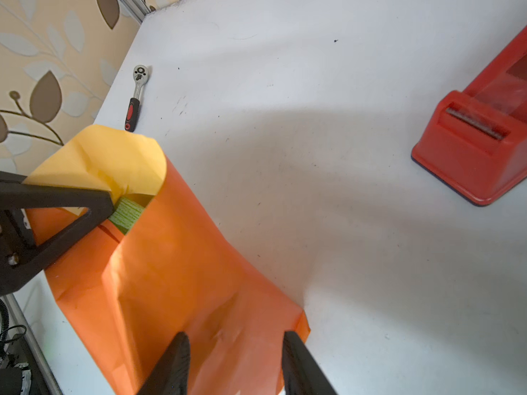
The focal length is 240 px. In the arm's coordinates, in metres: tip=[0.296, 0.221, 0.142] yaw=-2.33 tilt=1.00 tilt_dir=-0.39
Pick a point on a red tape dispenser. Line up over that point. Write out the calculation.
Red tape dispenser: pixel (498, 129)
Where the gripper would land: (312, 334)
Error right in the image ≈ 0.127 m
Error up in the image ≈ 0.093 m
Image right, in the arm's axes = (cos(yaw), sin(yaw)) = (cos(-2.33), sin(-2.33)) = (-0.688, -0.725)
Image up, in the arm's axes = (-sin(yaw), cos(yaw)) = (0.725, -0.688)
Move = error right * image right + error up * image up = 0.127 * (-0.688, -0.725) + 0.093 * (0.725, -0.688) = (-0.020, -0.156) m
Goal = tip + move = (0.296, 0.221) + (-0.020, -0.156) = (0.276, 0.065) m
Distance to move = sqrt((-0.020)^2 + (-0.156)^2) = 0.157 m
Already lined up (within 0.02 m)? 0.157 >= 0.02, so no
